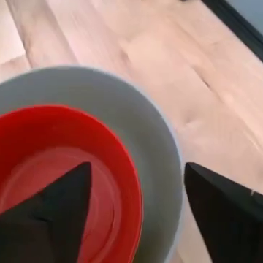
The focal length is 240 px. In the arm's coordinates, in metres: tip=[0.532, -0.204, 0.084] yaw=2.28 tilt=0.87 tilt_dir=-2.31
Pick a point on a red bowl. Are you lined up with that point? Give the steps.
Red bowl: pixel (32, 183)
Spot straight below the gripper: (147, 209)
Error right in the image ≈ -0.076 m
Error up in the image ≈ 0.013 m
Image right, in the arm's axes = (cos(yaw), sin(yaw)) = (cos(2.28), sin(2.28)) = (-0.651, 0.759)
Image up, in the arm's axes = (-sin(yaw), cos(yaw)) = (-0.759, -0.651)
Move = error right × image right + error up × image up = -0.076 × (-0.651, 0.759) + 0.013 × (-0.759, -0.651) = (0.040, -0.066) m
New position = tip + move = (0.532, -0.204) + (0.040, -0.066) = (0.572, -0.270) m
Length of the move = √(0.040² + (-0.066)²) = 0.077 m
Lined up (within 0.02 m)? 0.077 ≥ 0.02, so no
